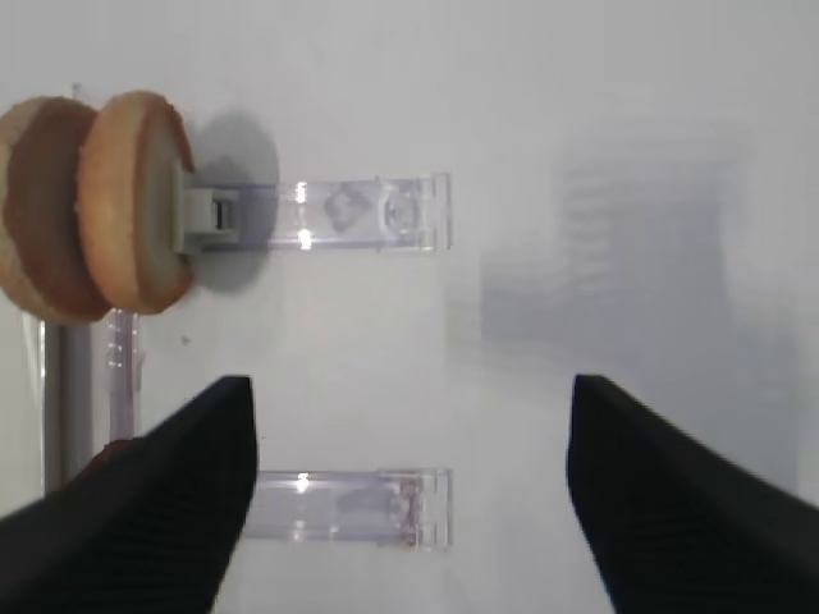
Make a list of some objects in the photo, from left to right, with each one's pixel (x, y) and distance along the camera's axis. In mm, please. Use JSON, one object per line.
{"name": "toy burger bun", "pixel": [44, 270], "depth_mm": 237}
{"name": "toy burger bun", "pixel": [128, 157], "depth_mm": 232}

